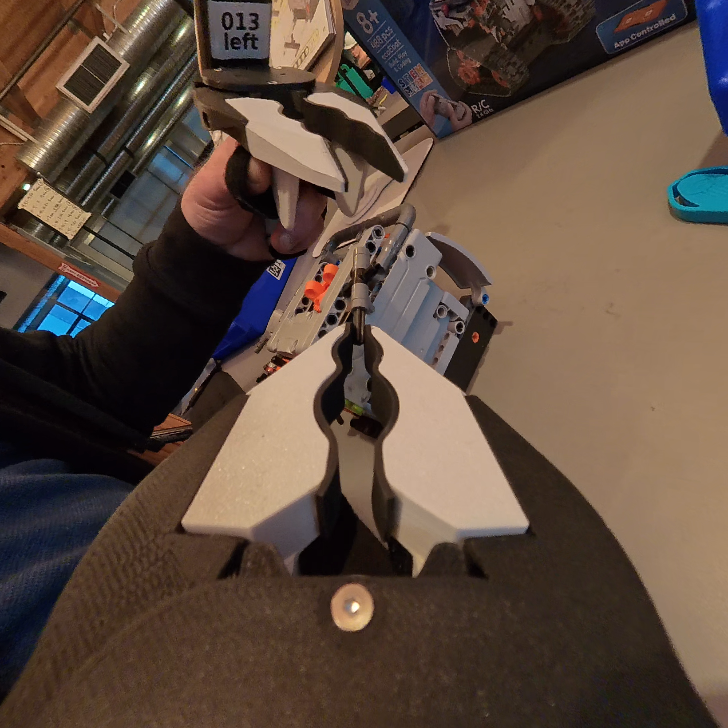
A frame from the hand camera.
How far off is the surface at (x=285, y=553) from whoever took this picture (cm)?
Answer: 7.1 cm
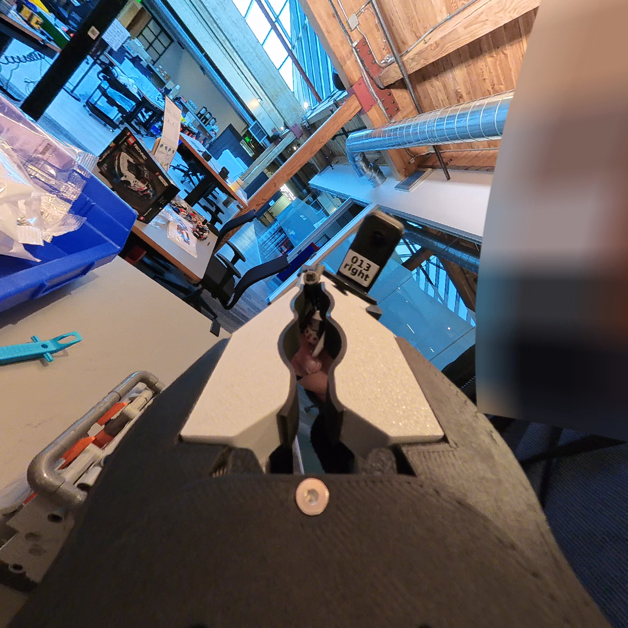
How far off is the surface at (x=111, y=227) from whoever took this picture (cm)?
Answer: 34.3 cm
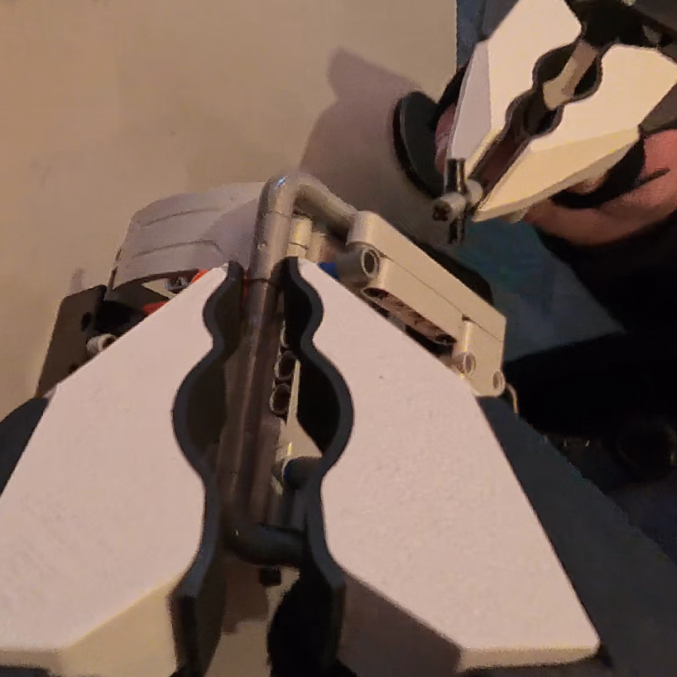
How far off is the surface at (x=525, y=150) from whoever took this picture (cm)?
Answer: 21.5 cm
